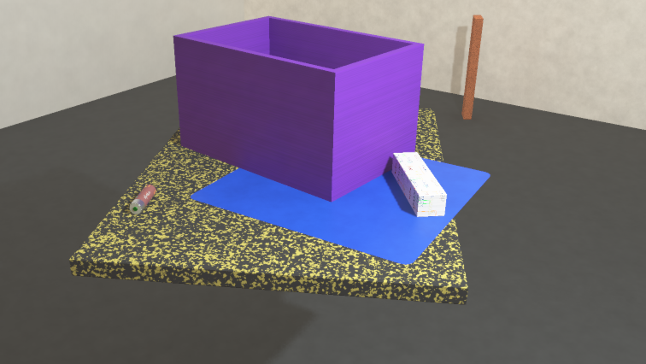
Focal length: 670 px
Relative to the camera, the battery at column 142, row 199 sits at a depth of 105.7 centimeters.
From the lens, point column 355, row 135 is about 110.5 centimeters away.
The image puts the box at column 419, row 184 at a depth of 108.2 centimeters.
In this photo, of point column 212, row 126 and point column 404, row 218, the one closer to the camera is point column 404, row 218.
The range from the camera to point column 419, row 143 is 136.1 centimeters.
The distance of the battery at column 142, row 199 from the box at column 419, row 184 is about 44.6 centimeters.
